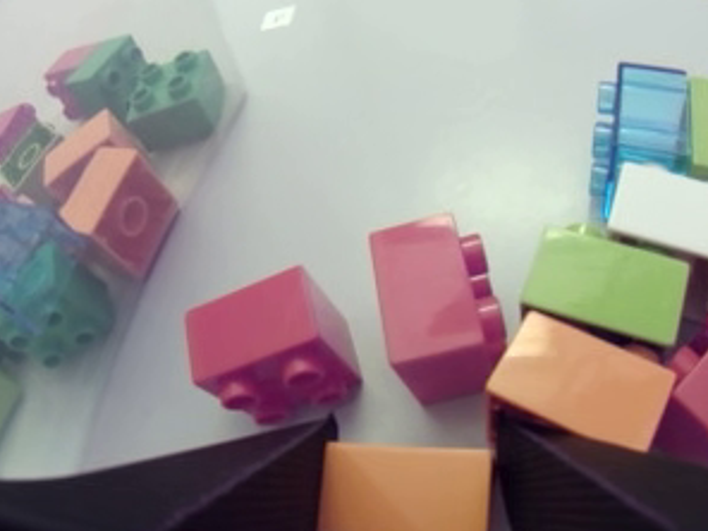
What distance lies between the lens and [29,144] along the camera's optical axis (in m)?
0.131

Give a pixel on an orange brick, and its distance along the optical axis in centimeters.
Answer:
[407, 503], 9.3 centimeters

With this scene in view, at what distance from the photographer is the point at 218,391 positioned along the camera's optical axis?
11.7cm

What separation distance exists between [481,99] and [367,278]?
7.3 cm

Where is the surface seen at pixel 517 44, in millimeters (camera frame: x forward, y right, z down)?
(180, 58, -82)

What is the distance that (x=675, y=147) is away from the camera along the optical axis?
4.26 inches

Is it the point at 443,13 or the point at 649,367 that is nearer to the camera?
the point at 649,367

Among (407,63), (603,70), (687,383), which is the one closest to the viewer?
(687,383)

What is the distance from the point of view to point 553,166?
0.492ft

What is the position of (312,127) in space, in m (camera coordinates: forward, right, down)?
(0.188, -0.015, -0.049)

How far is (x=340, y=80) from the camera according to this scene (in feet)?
0.645

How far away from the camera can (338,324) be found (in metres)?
0.133

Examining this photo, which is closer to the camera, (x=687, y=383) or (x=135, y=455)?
(x=687, y=383)

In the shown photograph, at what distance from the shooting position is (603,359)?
8.9 centimetres

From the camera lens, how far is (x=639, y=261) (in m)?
0.096

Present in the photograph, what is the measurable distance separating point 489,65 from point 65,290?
15.8 cm

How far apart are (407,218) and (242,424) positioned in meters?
0.074

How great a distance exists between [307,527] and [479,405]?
0.178 ft
